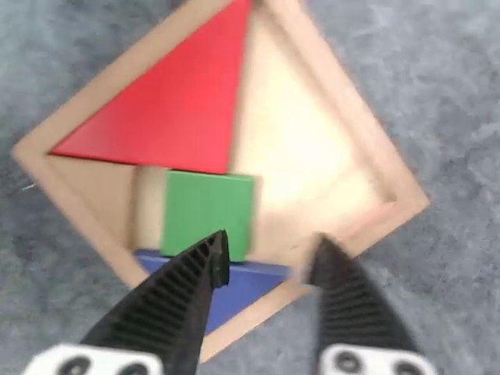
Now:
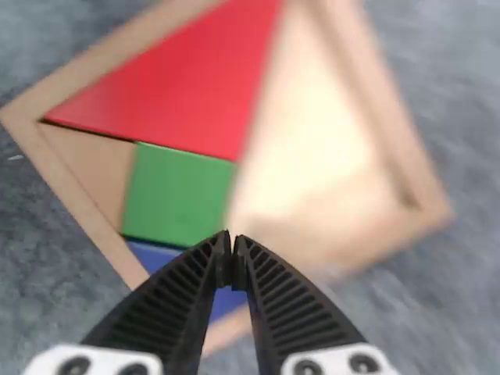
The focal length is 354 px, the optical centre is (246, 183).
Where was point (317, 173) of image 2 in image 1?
[301, 177]
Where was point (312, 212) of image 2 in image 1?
[299, 215]
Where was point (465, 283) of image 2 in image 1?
[454, 270]
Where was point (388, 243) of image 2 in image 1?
[373, 237]
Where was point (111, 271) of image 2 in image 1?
[121, 283]
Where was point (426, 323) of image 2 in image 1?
[420, 311]
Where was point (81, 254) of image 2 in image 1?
[93, 269]
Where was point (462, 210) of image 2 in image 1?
[442, 201]
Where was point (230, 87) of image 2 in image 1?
[212, 107]
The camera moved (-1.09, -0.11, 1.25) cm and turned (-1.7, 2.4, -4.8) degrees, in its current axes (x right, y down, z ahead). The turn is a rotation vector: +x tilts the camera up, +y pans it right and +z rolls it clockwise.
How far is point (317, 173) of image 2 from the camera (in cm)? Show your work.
In image 1: (301, 177)
Lens distortion: small
Without the rotation = (301, 177) rotated by (1.7, -2.4, 4.8) degrees = (287, 171)
Disparity in x = 287 − 317 = -30 px
Pixels from centre = 287 − 246 = 41 px
Depth = (focal length × move right − pixels from centre × move ahead) ÷ disparity = (354 × (-1.09) − 41 × 1.25) ÷ (-30) = (-385.86 − 51.25) ÷ (-30) = -437.11 ÷ (-30) = 14.6 cm
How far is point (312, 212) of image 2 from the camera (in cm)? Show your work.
In image 1: (299, 215)
Lens distortion: small
Without the rotation = (299, 215) rotated by (1.7, -2.4, 4.8) degrees = (281, 208)
Disparity in x = 281 − 312 = -31 px
Pixels from centre = 281 − 246 = 35 px
Depth = (focal length × move right − pixels from centre × move ahead) ÷ disparity = (354 × (-1.09) − 35 × 1.25) ÷ (-31) = (-385.86 − 43.75) ÷ (-31) = -429.61 ÷ (-31) = 13.9 cm
